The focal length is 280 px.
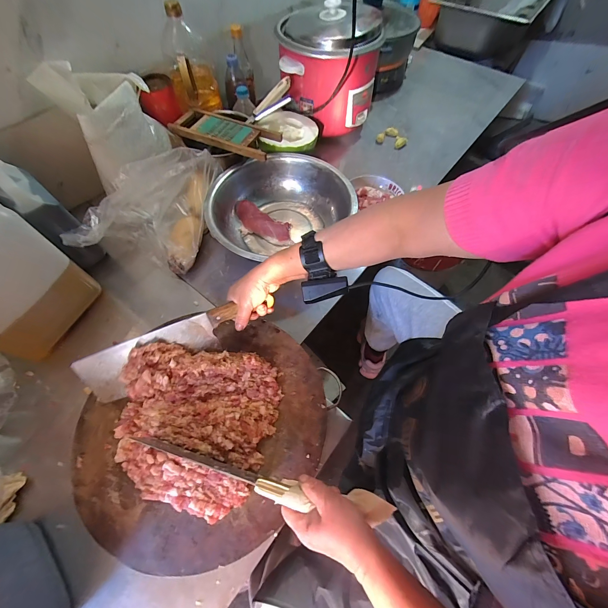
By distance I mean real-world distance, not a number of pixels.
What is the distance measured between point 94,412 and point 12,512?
0.610ft

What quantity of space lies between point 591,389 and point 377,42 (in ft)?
3.10

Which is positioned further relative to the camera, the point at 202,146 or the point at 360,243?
the point at 202,146

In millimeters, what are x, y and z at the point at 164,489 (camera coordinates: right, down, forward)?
(-202, 268, 402)

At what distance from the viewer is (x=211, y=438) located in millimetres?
423

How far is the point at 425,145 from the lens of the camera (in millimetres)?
934

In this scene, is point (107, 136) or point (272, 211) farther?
point (272, 211)

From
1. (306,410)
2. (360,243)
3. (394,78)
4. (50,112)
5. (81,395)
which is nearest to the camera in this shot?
(360,243)

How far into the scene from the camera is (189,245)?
2.074 feet

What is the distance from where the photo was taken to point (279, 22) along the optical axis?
2.629ft

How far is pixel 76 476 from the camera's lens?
0.42 m

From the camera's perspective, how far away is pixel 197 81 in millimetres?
745

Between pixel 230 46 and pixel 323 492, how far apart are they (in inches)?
42.32

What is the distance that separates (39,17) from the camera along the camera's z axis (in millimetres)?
555

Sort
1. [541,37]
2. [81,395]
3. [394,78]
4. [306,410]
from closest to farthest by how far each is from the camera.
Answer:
[306,410], [81,395], [394,78], [541,37]

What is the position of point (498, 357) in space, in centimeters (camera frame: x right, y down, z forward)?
(14.4, 3.9, 20.6)

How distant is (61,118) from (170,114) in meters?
0.24

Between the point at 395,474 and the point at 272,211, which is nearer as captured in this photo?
the point at 395,474

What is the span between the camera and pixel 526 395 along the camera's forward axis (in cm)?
18.4

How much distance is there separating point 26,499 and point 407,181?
1171 mm

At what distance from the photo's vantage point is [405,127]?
3.241ft

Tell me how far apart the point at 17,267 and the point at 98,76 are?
0.47 metres

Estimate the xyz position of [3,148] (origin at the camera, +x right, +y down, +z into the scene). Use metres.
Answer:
(-0.679, -0.350, 0.627)
